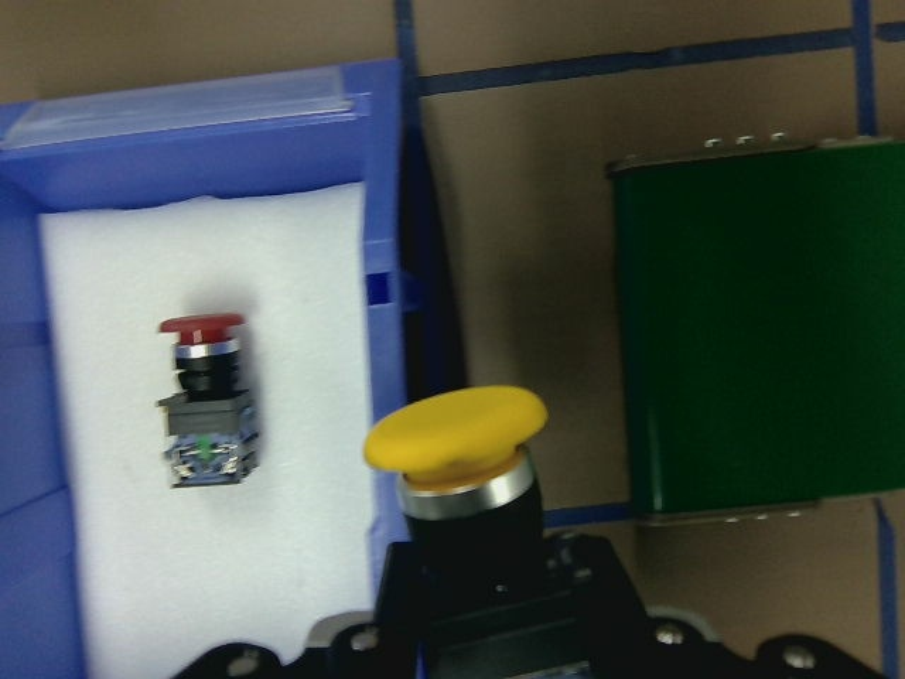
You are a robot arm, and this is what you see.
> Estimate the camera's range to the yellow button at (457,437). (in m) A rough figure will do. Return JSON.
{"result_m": 0.14}
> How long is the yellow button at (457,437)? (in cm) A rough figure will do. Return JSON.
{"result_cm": 4}
